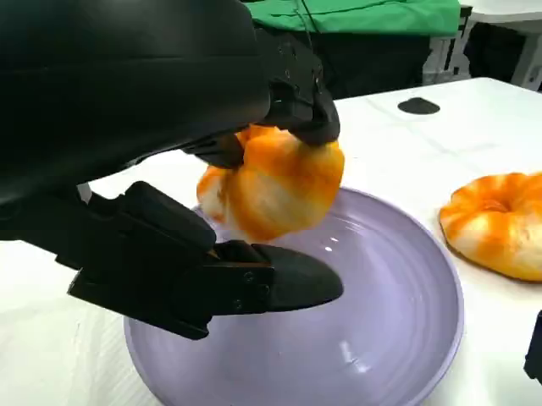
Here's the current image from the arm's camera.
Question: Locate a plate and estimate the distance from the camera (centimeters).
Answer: [381, 338], 19.9 cm

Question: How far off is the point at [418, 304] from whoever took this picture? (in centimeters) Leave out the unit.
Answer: 21.3

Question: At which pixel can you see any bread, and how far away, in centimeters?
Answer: [274, 182], 15.4 cm

